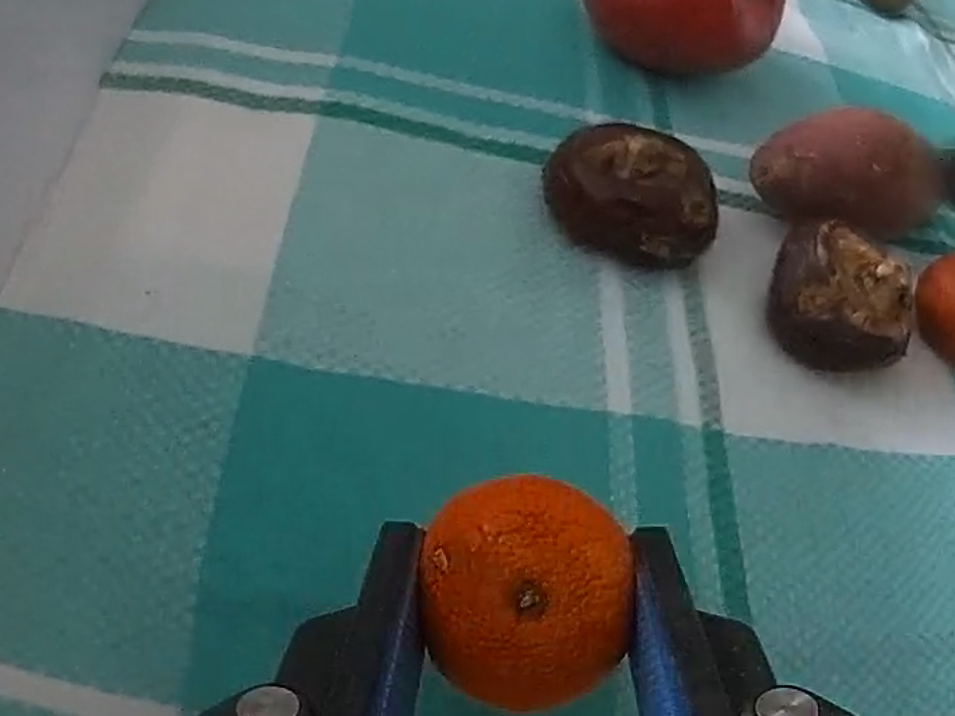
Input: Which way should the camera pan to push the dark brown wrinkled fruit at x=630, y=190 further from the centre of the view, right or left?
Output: left
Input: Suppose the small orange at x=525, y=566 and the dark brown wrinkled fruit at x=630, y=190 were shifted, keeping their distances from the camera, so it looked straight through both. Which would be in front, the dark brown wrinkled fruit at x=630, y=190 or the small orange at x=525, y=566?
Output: the small orange
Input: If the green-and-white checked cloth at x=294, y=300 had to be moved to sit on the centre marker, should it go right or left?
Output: right
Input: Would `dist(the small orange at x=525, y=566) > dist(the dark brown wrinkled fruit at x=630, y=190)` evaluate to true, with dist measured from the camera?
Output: no
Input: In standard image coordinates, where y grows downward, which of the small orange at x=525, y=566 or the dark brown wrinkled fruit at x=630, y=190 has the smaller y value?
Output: the dark brown wrinkled fruit
